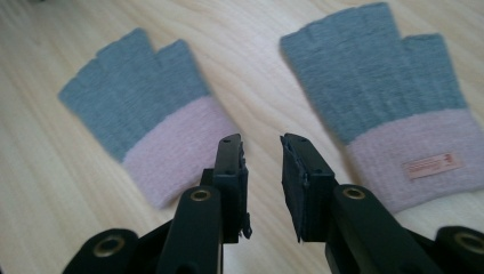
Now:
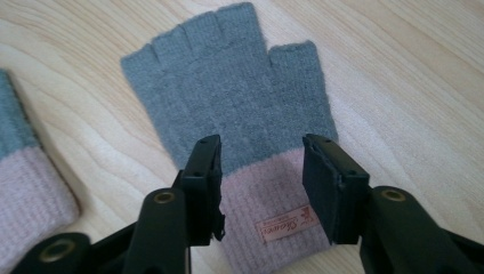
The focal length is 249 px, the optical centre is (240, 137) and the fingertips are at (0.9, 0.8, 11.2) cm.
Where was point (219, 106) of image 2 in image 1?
[366, 76]
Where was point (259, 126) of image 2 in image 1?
[400, 93]
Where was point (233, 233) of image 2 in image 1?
[382, 170]
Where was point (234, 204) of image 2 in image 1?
[384, 148]
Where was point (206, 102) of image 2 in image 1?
[354, 72]
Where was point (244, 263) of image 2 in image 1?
[393, 194]
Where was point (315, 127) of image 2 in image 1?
[448, 97]
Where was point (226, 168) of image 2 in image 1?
[373, 122]
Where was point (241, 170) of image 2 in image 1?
[387, 124]
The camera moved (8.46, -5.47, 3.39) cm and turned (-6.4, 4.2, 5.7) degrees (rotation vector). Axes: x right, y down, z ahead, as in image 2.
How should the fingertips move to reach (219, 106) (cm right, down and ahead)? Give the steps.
In image 1: (366, 76)
Lens distortion: small
With the camera's turn undone = (366, 76) rotated by (6.4, -4.2, -5.7) degrees = (340, 37)
Shift in x = 340 - 219 = 121 px
Pixels from centre = 340 - 240 = 100 px
Depth = (focal length · move right - pixels from centre · move ahead) / shift = (249 · 8.46 - 100 · 3.39) / 121 = (2106.54 - 339) / 121 = 1767.54 / 121 = 14.6 cm
Right of the camera = (x - centre x) · depth / focal length = (219 - 240) · 14.6 / 249 = -1.2 cm
Down from the camera = (y - centre y) · depth / focal length = (106 - 137) · 14.6 / 249 = -1.8 cm
Offset = (right, down, depth) - fingertips = (-1.2, -1.8, 14.6) - (0.9, 0.8, 11.2) = (-2.1, -2.6, 3.4) cm
Is that point where the fingertips would close? no
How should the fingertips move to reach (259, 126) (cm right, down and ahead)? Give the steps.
In image 1: (400, 93)
Lens distortion: small
With the camera's turn undone = (400, 93) rotated by (6.4, -4.2, -5.7) degrees = (373, 51)
Shift in x = 373 - 259 = 114 px
Pixels from centre = 373 - 240 = 133 px
Depth = (focal length · move right - pixels from centre · move ahead) / shift = (249 · 8.46 - 133 · 3.39) / 114 = (2106.54 - 450.87) / 114 = 1655.67 / 114 = 14.5 cm
Right of the camera = (x - centre x) · depth / focal length = (259 - 240) · 14.5 / 249 = 1.1 cm
Down from the camera = (y - centre y) · depth / focal length = (126 - 137) · 14.5 / 249 = -0.6 cm
Offset = (right, down, depth) - fingertips = (1.1, -0.6, 14.5) - (0.9, 0.8, 11.2) = (0.2, -1.4, 3.3) cm
Is that point where the fingertips would close? no
